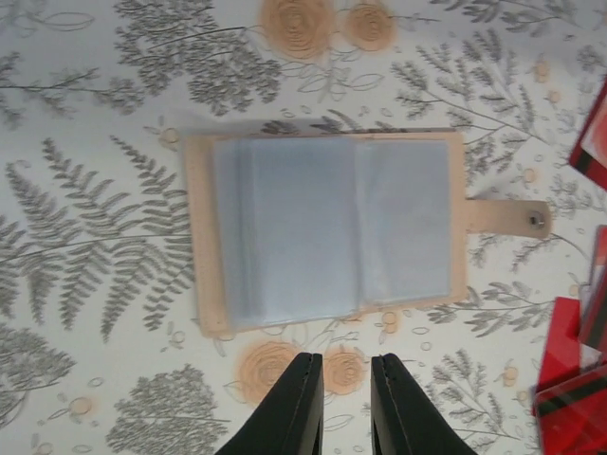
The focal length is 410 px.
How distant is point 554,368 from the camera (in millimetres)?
270

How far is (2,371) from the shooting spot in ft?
0.69

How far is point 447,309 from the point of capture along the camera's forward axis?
252 mm

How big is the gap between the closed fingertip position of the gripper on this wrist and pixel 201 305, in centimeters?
13.8

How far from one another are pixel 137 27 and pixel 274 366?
0.19 metres

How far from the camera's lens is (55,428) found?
0.22m

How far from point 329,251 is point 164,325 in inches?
3.74

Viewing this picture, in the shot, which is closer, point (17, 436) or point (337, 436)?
point (17, 436)

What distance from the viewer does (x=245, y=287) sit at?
217 millimetres

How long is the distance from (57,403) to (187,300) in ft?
0.26

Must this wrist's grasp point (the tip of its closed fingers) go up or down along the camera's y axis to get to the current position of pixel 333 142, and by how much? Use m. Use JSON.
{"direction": "up", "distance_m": 0.080}

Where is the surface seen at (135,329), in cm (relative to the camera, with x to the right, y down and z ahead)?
(-8.6, 5.3, 22.0)

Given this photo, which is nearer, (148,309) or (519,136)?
(148,309)

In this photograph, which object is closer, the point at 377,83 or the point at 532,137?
the point at 377,83

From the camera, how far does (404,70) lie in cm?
23.5

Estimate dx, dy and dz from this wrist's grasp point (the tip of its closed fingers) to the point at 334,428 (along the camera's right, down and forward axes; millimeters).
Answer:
(8, 86, 149)

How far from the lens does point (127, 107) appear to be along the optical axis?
21.1 centimetres

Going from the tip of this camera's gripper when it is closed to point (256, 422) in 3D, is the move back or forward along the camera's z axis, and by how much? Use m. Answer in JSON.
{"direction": "back", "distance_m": 0.032}

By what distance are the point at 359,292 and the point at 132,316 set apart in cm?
12.1

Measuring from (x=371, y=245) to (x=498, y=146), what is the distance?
0.11 meters

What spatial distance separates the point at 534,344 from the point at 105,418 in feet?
0.87

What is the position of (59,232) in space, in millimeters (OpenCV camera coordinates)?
(-118, 3, 210)

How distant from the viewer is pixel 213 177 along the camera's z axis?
0.21 meters

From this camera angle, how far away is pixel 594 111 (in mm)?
260

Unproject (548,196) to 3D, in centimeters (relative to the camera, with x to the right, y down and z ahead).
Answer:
(16.5, -2.1, 26.0)
